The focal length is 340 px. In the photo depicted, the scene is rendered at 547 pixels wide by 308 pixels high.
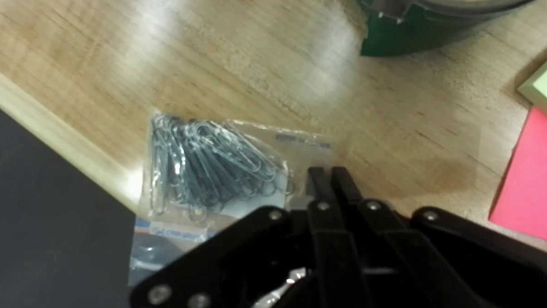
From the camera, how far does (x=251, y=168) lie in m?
0.179

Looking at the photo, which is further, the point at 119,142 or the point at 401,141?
the point at 119,142

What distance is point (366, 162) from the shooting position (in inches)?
6.86

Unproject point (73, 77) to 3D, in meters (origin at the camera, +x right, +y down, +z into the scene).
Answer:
(-0.121, -0.046, 0.202)

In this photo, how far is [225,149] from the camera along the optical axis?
0.593 feet

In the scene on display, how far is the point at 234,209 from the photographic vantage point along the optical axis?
0.607ft

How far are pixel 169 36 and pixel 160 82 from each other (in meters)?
0.026

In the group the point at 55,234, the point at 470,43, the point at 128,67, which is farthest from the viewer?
the point at 55,234

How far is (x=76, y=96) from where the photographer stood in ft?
0.666

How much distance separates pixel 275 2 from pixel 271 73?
0.036 m

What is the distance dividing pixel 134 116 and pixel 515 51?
19.9 cm

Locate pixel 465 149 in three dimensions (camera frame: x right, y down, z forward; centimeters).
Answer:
(9.3, -0.2, 16.5)

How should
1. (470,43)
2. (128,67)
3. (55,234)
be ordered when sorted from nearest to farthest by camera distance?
(470,43) < (128,67) < (55,234)

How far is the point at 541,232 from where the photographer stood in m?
0.162

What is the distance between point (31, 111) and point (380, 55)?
212mm

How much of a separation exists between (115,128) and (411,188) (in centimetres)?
17.1

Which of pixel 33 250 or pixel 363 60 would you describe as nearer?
pixel 363 60

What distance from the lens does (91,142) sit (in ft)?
0.672

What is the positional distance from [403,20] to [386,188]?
0.270 feet

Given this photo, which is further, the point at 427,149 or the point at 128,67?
the point at 128,67

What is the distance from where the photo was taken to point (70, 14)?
0.647 ft

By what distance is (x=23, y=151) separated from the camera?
8.62 inches

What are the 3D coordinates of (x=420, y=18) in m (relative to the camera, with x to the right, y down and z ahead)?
(0.053, -0.049, 0.122)
